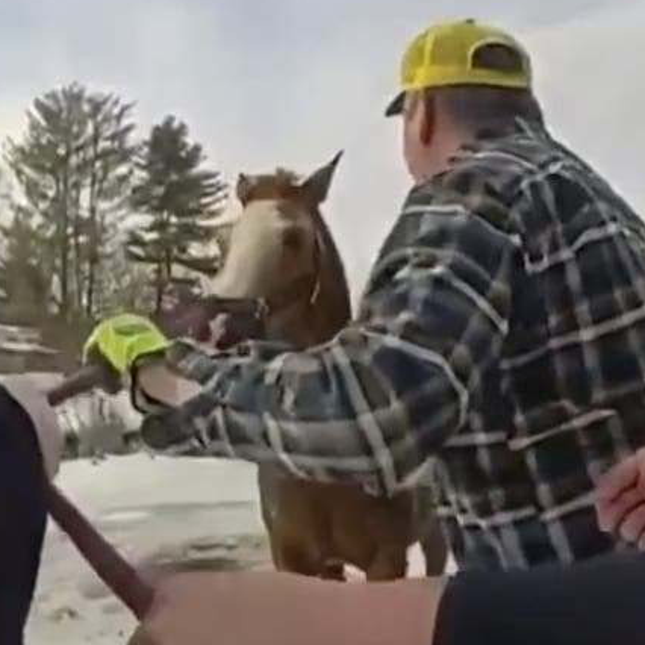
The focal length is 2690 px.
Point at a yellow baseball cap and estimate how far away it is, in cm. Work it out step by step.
Location: (458, 59)
Edges: (400, 67), (524, 52)
Apparent span = √((524 - 400)² + (67 - 52)²) = 125 px
True span ≈ 22.3 cm
Distance from the camera = focal length · true span / apparent span = 2690 · 22.3 / 125 = 479.9 cm
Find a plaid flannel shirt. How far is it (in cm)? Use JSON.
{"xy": [480, 364], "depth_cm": 456.6}
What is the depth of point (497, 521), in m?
4.598
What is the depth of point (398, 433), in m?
4.598
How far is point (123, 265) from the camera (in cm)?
478.2
